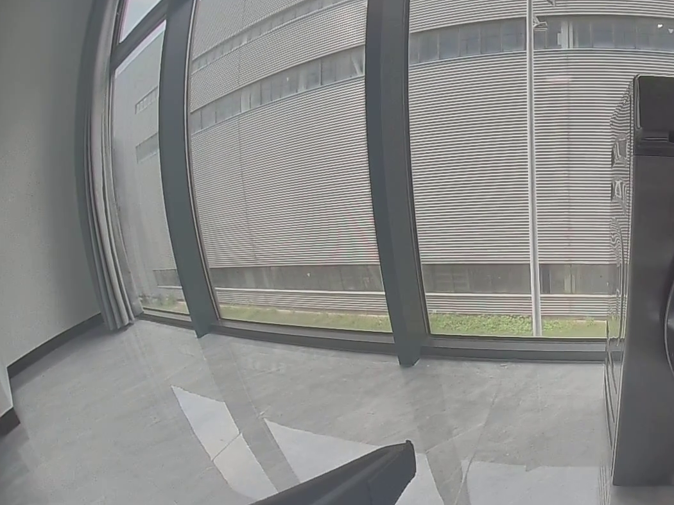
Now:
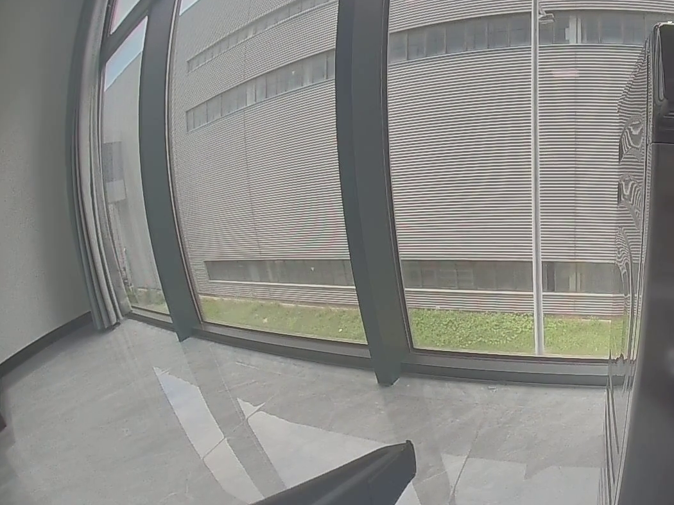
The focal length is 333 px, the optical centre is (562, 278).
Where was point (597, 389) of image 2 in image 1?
[598, 363]
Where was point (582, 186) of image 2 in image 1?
[575, 186]
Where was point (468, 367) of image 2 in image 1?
[481, 347]
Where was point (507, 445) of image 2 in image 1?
[520, 409]
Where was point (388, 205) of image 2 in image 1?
[410, 201]
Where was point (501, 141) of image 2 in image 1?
[510, 148]
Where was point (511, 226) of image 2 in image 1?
[519, 222]
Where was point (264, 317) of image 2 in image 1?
[285, 311]
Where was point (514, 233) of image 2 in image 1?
[522, 227]
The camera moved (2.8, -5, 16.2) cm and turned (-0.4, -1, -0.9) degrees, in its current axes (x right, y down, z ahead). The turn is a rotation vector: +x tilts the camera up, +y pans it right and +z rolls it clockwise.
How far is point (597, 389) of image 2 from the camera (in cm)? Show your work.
In image 1: (598, 363)
Lens distortion: small
Corrected for the turn = (598, 363) rotated by (0.4, 1, 0.9) degrees = (602, 361)
Shift in y = 361 − 389 = -28 px
Pixels from centre = 361 − 278 = 83 px
Depth = (focal length × move down − pixels from centre × move ahead) ÷ shift = (333 × (-5) − 83 × 16.2) ÷ (-28) = (-1665 − 1344.6) ÷ (-28) = -3009.6 ÷ (-28) = 107.5 cm
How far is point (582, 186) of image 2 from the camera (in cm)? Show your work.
In image 1: (575, 186)
Lens distortion: small
Corrected for the turn = (575, 186) rotated by (0.4, 1, 0.9) degrees = (582, 184)
Shift in y = 184 − 186 = -2 px, too small to triangulate
Estimated depth ≈ 96.2 cm
